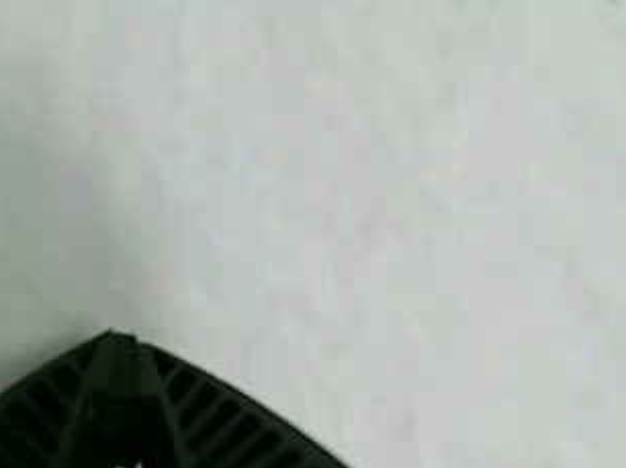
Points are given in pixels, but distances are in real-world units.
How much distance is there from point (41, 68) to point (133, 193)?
23mm

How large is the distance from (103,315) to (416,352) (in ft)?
0.160

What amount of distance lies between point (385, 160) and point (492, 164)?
1.5 cm

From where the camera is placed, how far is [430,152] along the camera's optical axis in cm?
14.0

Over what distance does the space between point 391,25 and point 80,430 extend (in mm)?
71

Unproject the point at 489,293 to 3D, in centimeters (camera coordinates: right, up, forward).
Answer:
(2.6, -0.9, 14.4)

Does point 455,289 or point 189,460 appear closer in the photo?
point 189,460

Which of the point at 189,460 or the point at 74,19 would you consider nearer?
the point at 189,460

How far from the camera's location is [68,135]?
136 millimetres

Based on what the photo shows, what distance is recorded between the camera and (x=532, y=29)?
13.8 cm

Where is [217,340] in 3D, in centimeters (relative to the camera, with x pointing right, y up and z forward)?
(-1.5, -1.7, 14.4)

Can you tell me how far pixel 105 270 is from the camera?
0.460ft

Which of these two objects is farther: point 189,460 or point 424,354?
point 424,354

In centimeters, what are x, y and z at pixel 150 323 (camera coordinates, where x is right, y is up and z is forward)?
(-2.5, -1.4, 14.2)

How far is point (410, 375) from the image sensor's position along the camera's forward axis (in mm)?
146

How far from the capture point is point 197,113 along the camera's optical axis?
137mm

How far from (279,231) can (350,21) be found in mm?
33

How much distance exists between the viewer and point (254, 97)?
5.39 inches

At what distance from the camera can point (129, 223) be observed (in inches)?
5.49

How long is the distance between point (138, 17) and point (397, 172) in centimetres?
4.5

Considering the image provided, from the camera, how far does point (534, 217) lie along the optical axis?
0.142 m
